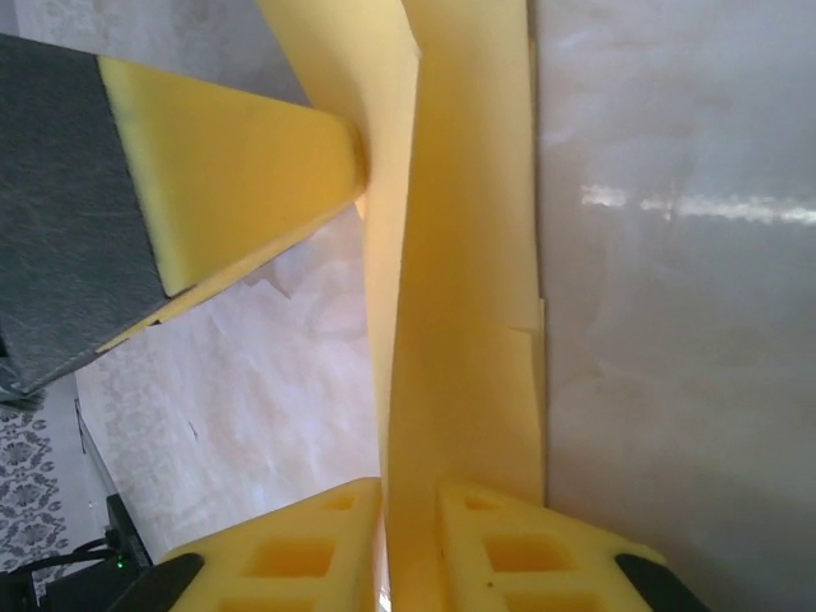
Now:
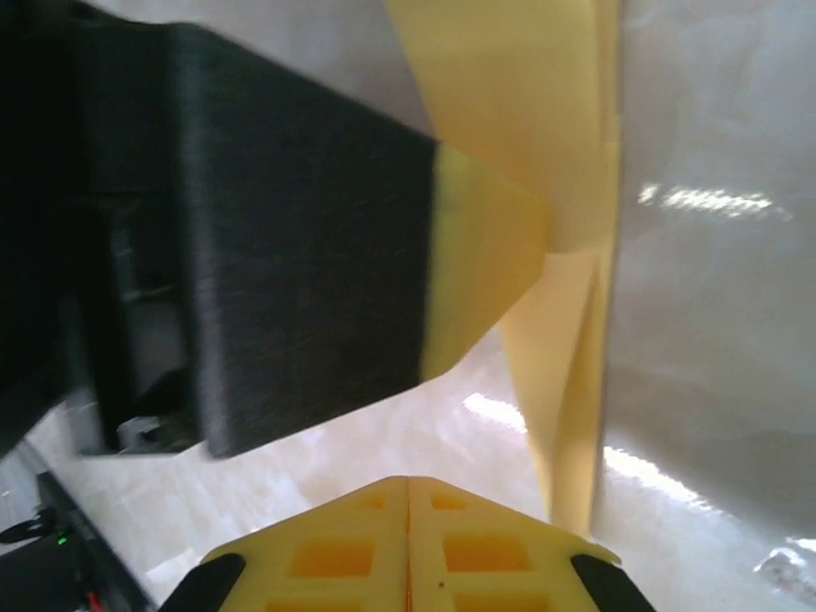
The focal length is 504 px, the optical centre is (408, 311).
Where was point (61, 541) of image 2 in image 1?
[120, 565]
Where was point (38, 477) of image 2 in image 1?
[108, 498]
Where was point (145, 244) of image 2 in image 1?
out of view
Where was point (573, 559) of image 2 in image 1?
on the gripper
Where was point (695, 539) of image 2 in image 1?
out of view
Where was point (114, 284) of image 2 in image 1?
out of view
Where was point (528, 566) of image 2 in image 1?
on the gripper
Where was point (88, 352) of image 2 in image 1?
out of view
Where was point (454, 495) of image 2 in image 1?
on the gripper
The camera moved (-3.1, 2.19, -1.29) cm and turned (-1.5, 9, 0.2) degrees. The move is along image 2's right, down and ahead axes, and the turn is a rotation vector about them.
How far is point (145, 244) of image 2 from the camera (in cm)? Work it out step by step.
Match in image 1: out of view, so can't triangulate
Estimated depth ≈ 6.1 cm
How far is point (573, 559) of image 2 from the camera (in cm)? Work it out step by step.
Match in image 1: it moves with the camera, so can't triangulate
Estimated depth ≈ 6.2 cm
